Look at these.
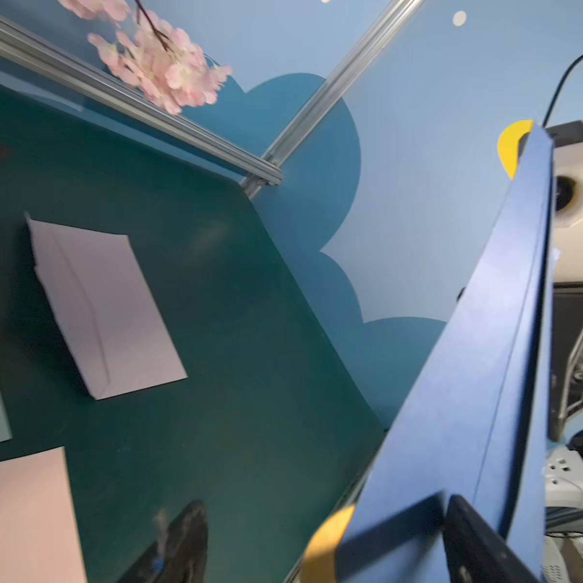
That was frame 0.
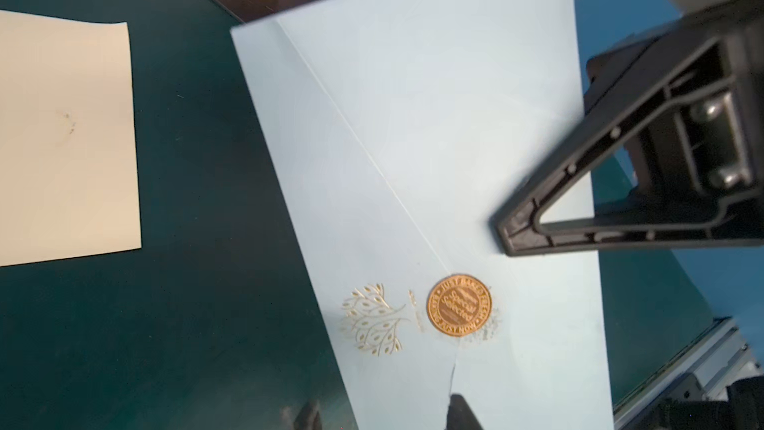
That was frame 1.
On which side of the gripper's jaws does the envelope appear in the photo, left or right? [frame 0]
left
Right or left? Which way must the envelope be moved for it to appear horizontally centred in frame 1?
right
